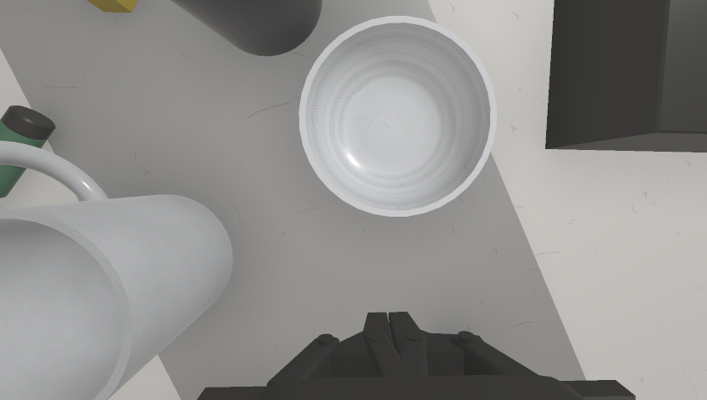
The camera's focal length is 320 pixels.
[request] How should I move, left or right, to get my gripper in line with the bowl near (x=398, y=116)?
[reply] Right.
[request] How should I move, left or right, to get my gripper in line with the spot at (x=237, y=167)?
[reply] Left.
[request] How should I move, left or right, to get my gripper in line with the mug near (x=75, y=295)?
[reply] Left.
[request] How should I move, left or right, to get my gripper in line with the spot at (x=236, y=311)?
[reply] Left.
